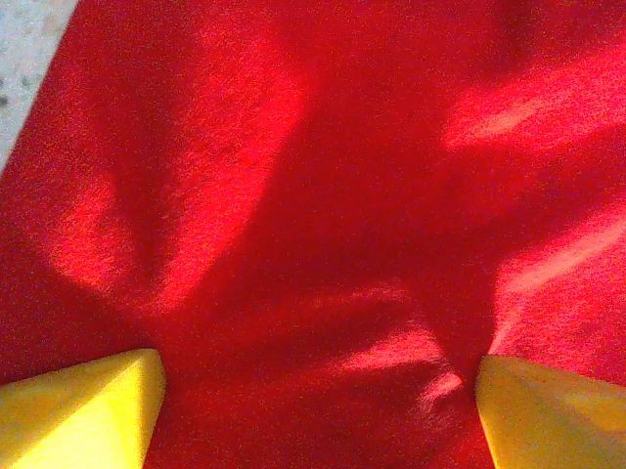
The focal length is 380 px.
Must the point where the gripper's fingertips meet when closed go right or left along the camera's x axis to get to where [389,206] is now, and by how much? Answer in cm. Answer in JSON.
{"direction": "right", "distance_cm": 1.8}

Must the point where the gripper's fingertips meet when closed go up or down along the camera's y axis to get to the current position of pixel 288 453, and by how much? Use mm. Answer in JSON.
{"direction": "down", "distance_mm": 19}

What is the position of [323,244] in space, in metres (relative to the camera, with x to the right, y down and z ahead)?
(0.003, 0.003, 0.094)

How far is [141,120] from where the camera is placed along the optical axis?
0.088 meters

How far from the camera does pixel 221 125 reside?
8.9 centimetres

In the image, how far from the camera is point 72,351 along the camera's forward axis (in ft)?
0.283

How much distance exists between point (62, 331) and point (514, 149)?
0.117 meters

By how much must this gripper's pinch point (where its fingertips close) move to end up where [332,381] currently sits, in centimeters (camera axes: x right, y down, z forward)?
(0.3, 0.2, 0.0)

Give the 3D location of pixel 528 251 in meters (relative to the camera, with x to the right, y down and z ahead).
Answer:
(0.054, 0.004, 0.095)

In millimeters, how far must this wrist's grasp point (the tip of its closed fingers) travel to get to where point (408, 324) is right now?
25

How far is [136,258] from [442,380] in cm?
8.0

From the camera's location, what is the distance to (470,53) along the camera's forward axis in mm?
92

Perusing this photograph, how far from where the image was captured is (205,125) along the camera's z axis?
0.088 metres

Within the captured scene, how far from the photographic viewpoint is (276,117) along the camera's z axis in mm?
91

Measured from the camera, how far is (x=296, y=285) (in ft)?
0.304

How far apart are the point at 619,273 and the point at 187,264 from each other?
110mm

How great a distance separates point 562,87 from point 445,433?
0.298ft

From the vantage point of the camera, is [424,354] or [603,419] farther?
[424,354]

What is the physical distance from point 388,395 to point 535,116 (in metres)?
0.078

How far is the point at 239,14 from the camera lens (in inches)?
3.49

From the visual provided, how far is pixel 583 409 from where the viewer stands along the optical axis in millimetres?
67

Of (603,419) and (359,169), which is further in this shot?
(359,169)

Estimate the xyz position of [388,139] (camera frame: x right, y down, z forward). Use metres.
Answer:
(0.019, -0.023, 0.093)
